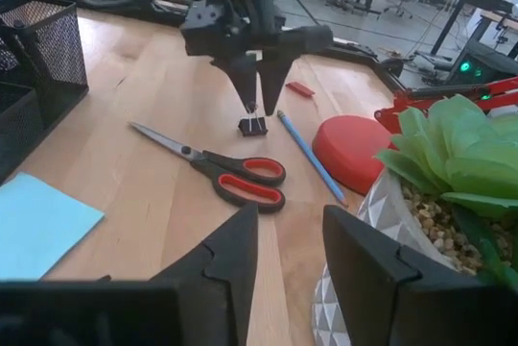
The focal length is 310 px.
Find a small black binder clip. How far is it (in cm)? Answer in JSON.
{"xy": [253, 126], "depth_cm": 38.6}
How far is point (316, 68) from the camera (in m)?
0.630
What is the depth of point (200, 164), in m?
0.308
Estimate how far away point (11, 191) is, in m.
0.233
